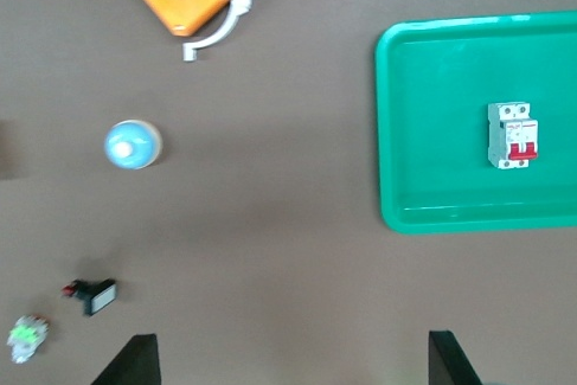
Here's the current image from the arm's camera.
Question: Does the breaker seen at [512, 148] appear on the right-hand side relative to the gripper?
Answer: Yes

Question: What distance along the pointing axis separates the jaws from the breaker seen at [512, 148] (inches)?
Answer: 14.3 in

